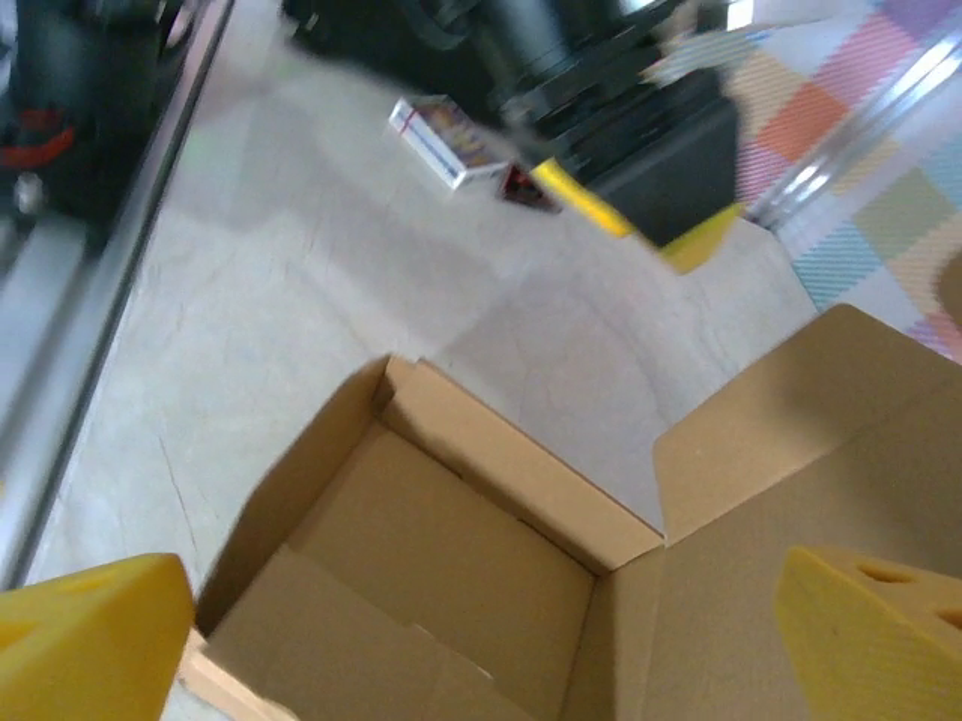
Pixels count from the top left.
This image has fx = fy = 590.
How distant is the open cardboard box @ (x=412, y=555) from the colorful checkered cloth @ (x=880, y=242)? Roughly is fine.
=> 72cm.
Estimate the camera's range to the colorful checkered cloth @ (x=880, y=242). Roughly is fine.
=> 71cm.
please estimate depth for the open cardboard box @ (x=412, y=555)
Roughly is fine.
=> 28cm.
